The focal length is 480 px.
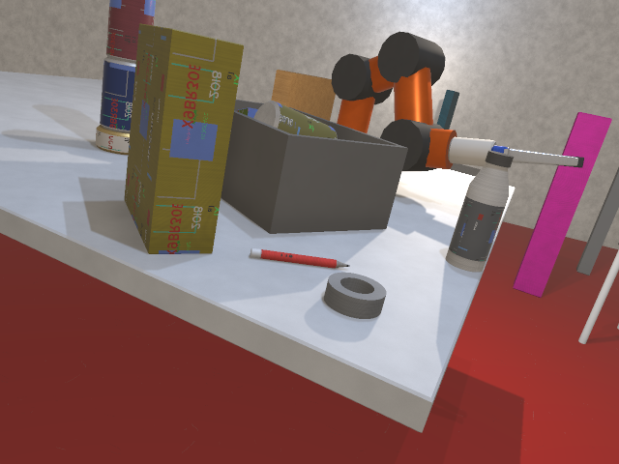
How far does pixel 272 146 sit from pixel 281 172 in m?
0.037

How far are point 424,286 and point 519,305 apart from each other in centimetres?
195.8

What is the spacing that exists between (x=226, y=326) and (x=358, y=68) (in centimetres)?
74.9

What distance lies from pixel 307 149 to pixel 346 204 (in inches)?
4.21

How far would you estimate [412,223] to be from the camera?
76.1 cm

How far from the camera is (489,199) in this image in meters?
0.574

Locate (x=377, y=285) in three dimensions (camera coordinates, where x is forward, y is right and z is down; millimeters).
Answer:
(453, 64, 50)

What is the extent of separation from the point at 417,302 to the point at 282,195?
0.655ft

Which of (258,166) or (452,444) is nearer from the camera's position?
(258,166)

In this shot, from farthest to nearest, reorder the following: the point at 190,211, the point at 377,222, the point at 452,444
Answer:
the point at 452,444
the point at 377,222
the point at 190,211

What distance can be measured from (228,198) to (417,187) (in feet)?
1.735

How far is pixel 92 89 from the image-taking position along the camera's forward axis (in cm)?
145.8

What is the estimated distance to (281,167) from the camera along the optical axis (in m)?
0.557

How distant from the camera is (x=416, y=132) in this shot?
0.856 meters

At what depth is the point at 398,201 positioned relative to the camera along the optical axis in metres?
0.888

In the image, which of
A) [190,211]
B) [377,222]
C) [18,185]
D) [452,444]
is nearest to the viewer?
[190,211]

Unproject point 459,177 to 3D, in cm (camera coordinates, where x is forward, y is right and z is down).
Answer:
(131.6, 40.9, -14.9)

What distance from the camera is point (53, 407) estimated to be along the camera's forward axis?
1102 millimetres

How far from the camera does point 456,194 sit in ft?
3.498

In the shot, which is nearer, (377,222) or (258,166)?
(258,166)

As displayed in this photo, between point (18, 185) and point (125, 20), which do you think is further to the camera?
point (125, 20)

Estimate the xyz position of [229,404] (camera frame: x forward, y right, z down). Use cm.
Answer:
(123.0, -20.3, 43.9)

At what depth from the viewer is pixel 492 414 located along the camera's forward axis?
4.664 feet
